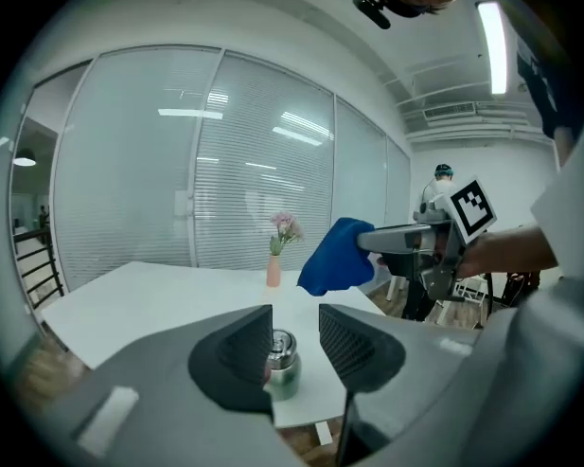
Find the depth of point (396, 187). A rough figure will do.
175 centimeters
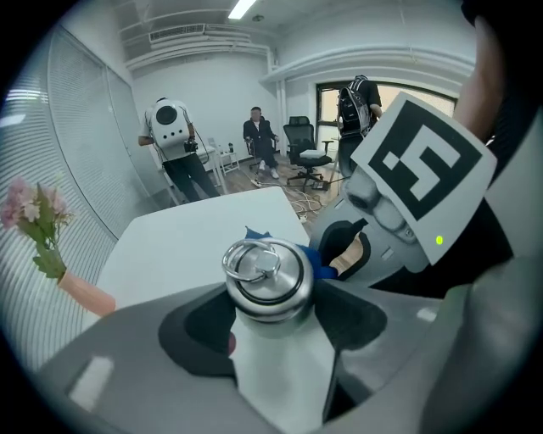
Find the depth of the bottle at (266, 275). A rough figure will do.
7 centimeters
